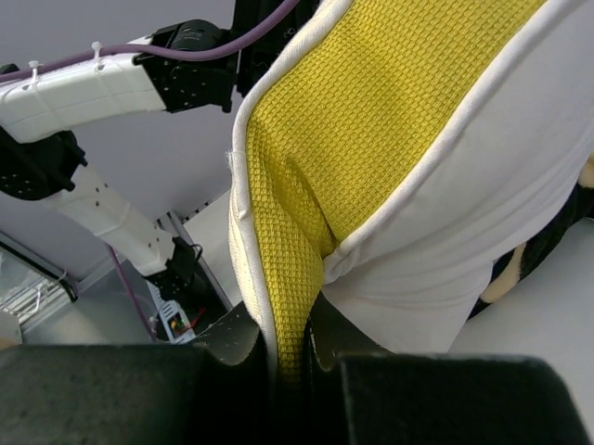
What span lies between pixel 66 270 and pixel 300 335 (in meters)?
0.953

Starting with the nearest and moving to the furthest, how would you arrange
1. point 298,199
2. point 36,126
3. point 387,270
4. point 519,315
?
point 298,199 < point 387,270 < point 36,126 < point 519,315

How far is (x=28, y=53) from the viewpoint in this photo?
621mm

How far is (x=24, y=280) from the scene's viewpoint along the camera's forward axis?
921 millimetres

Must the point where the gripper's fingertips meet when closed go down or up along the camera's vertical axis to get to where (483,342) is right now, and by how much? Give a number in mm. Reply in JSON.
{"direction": "down", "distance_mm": 135}

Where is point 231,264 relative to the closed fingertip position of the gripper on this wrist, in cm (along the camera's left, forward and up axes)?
(12.8, 58.4, -5.9)

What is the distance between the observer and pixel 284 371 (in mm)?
88

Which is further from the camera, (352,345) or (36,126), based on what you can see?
(36,126)

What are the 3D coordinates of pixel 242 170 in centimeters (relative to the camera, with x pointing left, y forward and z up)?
(1.4, 9.5, 1.4)

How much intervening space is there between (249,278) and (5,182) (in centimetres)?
45.6

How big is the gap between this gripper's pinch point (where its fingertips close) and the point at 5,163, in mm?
406

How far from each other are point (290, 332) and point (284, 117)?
57mm

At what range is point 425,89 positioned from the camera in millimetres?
101

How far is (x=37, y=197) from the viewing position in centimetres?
43.2

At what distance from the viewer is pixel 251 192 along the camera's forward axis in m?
0.094

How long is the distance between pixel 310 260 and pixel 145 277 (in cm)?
56.5

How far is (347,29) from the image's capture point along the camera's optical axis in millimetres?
102

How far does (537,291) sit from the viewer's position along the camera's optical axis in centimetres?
49.1

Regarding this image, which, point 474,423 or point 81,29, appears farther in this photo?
point 81,29

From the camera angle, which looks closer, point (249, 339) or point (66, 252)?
point (249, 339)

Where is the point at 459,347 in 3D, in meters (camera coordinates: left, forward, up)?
(-0.220, 0.488, -0.164)

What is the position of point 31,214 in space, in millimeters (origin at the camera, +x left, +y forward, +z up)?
(561, 758, 23)

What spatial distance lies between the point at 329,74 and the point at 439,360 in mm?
88

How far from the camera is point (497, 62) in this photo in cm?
9.7

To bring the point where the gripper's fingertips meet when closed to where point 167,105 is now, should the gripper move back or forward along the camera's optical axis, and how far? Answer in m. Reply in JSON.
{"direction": "forward", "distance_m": 0.199}

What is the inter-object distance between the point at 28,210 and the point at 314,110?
0.862m

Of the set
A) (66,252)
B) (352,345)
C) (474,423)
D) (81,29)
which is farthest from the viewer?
(66,252)
